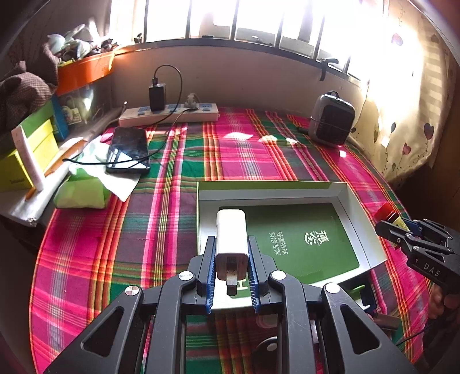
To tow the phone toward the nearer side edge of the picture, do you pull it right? No
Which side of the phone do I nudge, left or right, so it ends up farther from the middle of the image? Right
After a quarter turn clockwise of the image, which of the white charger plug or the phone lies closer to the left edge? The white charger plug
